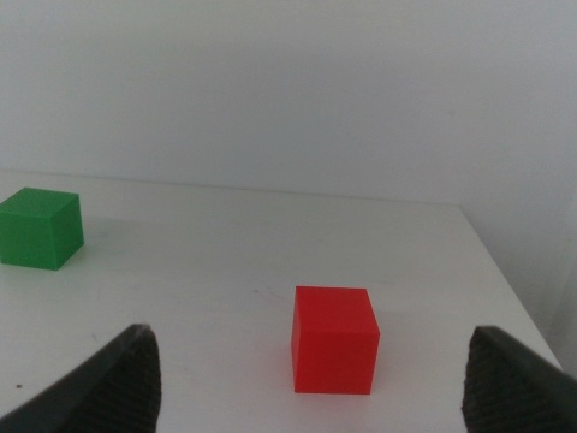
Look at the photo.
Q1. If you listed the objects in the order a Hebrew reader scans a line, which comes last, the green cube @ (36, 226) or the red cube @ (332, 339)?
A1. the green cube

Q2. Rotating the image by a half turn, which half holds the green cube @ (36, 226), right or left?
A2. right

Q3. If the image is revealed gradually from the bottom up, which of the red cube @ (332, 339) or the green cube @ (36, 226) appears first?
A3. the red cube

